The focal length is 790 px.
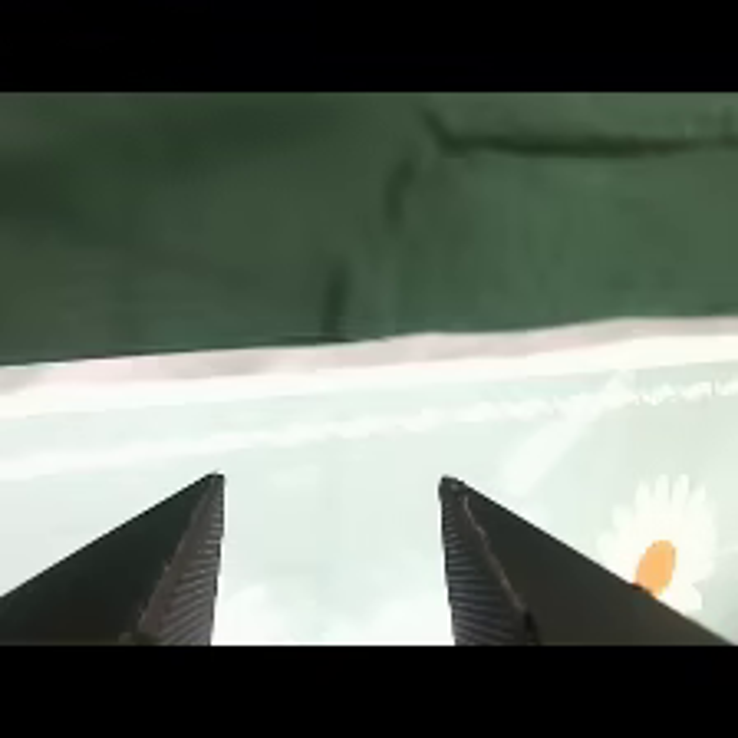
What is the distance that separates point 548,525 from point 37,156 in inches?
12.47

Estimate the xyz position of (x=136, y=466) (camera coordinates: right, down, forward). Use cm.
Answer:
(-8.2, 3.3, 31.3)

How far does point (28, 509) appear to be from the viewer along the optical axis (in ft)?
0.964

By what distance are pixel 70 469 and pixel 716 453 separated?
402mm

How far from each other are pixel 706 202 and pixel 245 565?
335mm

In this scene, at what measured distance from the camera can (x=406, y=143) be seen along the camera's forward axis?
35.1 centimetres

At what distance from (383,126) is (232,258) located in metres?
0.091

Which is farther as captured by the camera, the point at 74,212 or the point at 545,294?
the point at 545,294

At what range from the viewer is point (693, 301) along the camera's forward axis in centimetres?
47.2

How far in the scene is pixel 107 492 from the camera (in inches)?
12.13

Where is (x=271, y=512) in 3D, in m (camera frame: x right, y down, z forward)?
(-0.032, 0.057, 0.348)

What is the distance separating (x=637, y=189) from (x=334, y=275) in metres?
0.194

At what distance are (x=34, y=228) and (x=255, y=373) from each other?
0.103 m

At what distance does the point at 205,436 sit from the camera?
1.070ft

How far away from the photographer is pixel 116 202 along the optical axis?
0.292 meters

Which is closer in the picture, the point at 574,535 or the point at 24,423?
the point at 24,423

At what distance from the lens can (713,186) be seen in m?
0.461

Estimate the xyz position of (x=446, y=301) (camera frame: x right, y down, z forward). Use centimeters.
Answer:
(4.9, -3.8, 37.7)

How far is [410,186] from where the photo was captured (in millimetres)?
356

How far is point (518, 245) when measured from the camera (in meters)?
0.395
